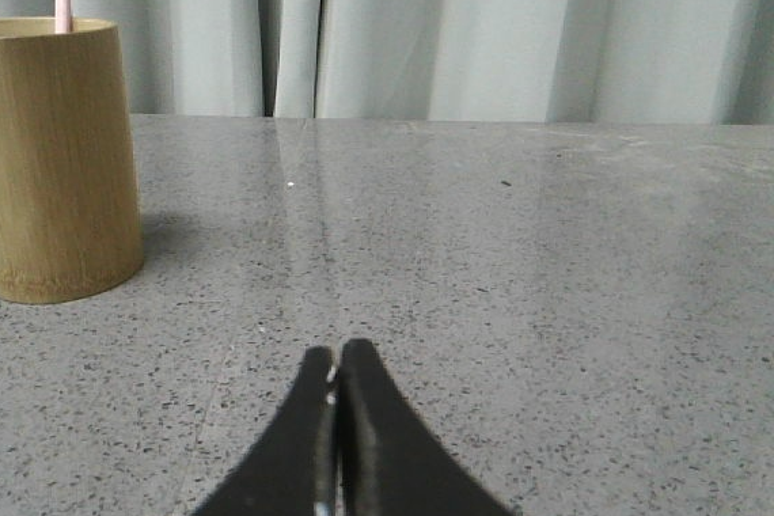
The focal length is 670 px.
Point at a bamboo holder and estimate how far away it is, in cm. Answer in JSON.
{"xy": [35, 107], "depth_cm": 29.2}
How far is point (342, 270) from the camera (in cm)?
36.6
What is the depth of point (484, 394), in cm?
26.8
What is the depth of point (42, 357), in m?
0.288
